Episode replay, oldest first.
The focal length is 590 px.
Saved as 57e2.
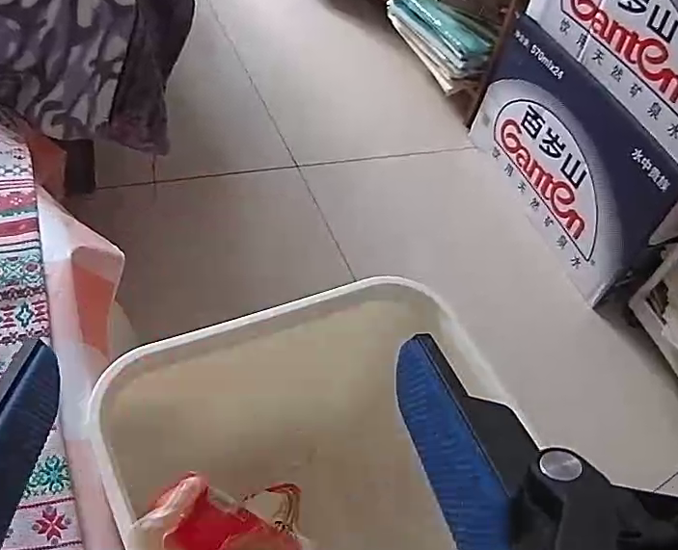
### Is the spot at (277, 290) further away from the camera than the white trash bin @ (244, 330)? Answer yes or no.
Yes.

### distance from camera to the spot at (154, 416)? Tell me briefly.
33.2 cm from the camera.

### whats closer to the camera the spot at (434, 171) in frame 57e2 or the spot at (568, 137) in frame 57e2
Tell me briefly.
Should be the spot at (568, 137) in frame 57e2.

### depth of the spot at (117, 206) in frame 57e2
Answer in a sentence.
It's 69.2 cm away.

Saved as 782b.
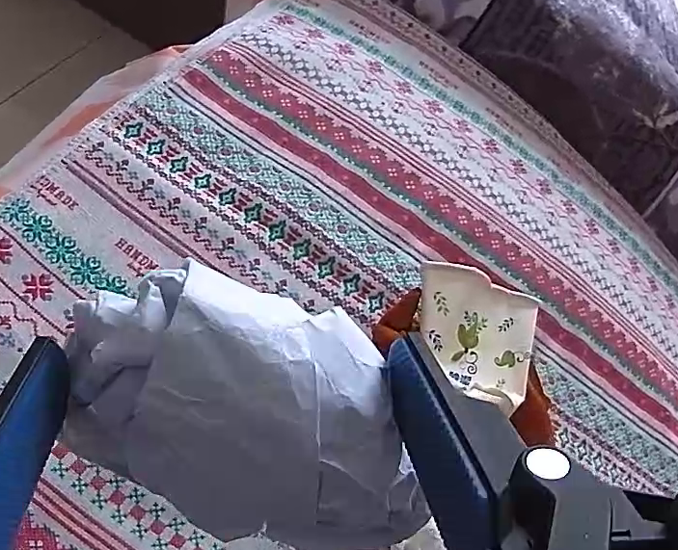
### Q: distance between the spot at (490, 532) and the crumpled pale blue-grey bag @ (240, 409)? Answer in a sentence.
I'd say 4.8 cm.

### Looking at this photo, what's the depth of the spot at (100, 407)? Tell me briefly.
10.1 cm from the camera.

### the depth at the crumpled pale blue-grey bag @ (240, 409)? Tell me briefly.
About 10.1 cm from the camera.

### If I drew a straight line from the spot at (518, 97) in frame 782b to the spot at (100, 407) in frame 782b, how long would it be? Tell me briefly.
Straight line: 52.6 cm.

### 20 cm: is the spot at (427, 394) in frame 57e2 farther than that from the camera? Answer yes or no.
No.

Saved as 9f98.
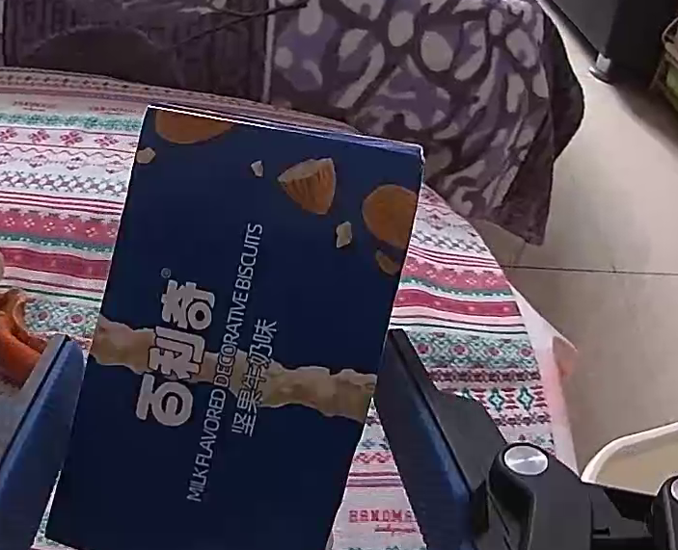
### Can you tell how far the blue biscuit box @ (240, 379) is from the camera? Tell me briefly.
10.4 cm or so.

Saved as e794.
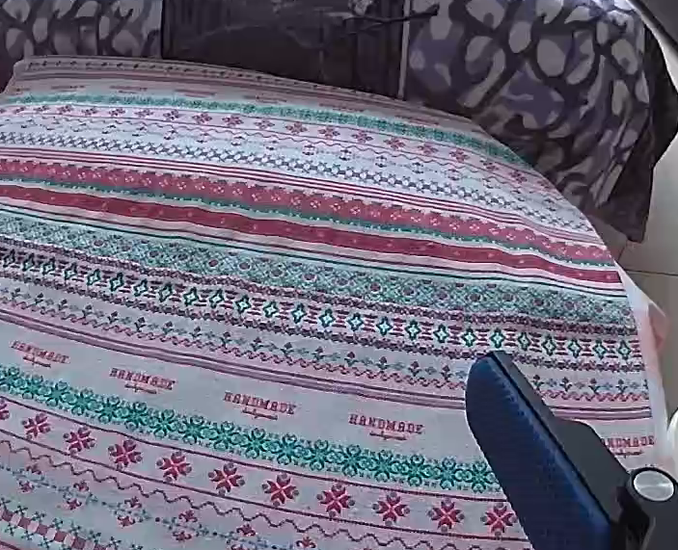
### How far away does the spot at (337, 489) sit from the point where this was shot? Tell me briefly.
29.4 cm from the camera.

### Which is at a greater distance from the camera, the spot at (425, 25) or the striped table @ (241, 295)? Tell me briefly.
The spot at (425, 25), by depth.

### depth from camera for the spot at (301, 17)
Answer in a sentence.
The depth is 56.7 cm.

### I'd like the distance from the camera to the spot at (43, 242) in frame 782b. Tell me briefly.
Estimated at 28.0 cm.

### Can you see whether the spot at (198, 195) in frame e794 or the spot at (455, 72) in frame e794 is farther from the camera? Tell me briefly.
Probably the spot at (455, 72) in frame e794.

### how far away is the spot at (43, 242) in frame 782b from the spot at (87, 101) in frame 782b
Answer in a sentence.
I'd say 14.9 cm.

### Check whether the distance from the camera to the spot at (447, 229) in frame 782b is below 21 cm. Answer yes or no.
No.

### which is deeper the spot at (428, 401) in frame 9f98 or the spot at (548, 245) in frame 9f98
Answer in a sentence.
The spot at (548, 245) in frame 9f98 is more distant.

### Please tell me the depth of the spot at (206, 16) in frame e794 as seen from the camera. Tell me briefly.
Maybe 57.4 cm.

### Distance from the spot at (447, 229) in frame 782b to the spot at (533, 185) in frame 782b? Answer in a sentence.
The distance is about 11.8 cm.

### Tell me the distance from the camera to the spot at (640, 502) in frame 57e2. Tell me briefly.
8.0 cm from the camera.

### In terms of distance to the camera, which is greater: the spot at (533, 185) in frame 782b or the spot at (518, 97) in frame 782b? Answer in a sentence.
I think the spot at (518, 97) in frame 782b.

